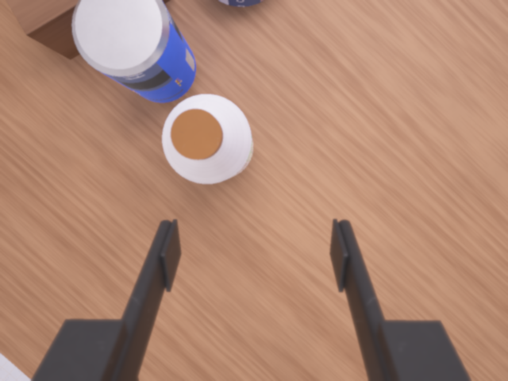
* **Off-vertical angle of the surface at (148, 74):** 0 degrees
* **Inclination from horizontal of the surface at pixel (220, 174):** 60 degrees
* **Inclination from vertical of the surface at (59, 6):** 90 degrees
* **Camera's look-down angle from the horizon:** 86 degrees
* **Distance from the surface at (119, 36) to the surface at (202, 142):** 0.100 m
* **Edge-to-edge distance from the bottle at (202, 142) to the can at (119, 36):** 0.029 m
